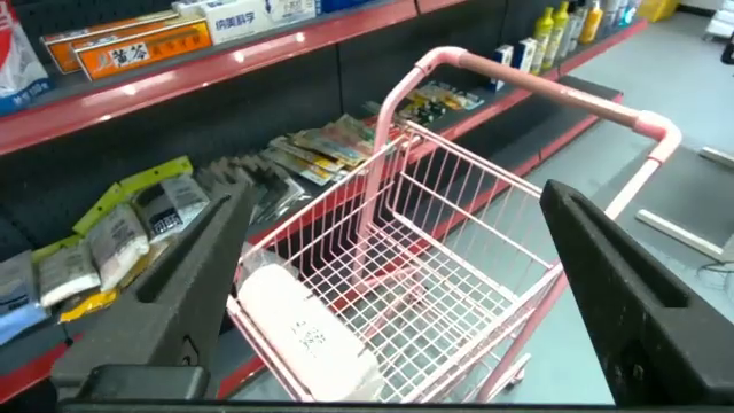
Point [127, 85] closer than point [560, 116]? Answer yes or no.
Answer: Yes.
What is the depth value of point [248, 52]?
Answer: About 25.4 inches.
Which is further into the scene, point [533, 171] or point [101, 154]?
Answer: Point [533, 171].
